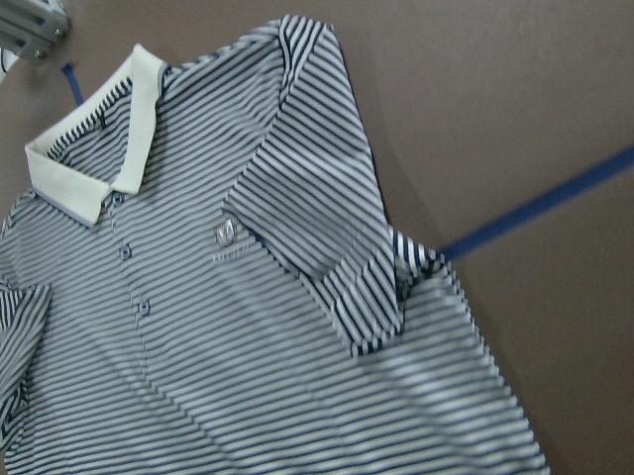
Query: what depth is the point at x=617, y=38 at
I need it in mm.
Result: 244
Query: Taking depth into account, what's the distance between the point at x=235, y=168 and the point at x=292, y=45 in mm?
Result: 99
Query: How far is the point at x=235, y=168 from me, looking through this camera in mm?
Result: 350
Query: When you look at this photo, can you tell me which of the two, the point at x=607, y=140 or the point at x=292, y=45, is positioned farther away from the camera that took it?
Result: point at x=292, y=45
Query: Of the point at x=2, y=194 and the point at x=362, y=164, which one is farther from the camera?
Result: point at x=2, y=194
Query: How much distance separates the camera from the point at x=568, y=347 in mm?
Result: 242
